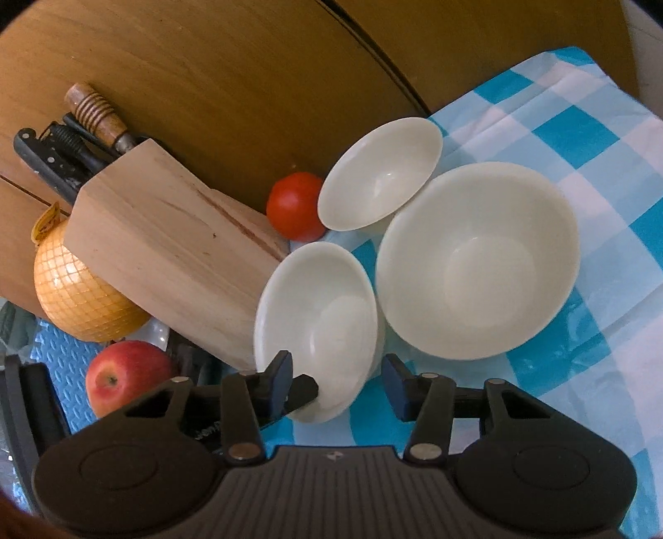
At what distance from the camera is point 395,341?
0.204m

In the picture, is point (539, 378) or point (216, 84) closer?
point (539, 378)

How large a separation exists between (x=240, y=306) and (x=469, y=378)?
0.174 metres

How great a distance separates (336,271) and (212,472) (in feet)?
0.475

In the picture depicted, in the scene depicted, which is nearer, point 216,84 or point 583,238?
point 583,238

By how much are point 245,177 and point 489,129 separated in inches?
9.84

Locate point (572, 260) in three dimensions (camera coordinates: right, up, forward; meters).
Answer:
(0.106, 0.012, 0.107)

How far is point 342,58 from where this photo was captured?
0.745ft

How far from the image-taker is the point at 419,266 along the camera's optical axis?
186 mm

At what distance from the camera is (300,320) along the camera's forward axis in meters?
0.199

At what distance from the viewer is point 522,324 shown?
12.5cm

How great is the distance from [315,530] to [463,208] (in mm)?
182

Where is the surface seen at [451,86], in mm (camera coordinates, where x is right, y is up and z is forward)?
(120, 205, 250)

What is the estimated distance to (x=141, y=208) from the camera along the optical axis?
195 millimetres

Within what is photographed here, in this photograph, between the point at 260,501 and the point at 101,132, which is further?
the point at 101,132

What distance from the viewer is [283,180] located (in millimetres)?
284

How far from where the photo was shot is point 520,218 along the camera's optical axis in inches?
5.84

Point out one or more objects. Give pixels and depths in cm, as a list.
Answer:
- tomato [294,205]: 27.5 cm
- largest bowl [477,261]: 18.4 cm
- netted yellow fruit [79,299]: 21.4 cm
- small bowl [381,174]: 25.8 cm
- wooden knife block [174,257]: 20.4 cm
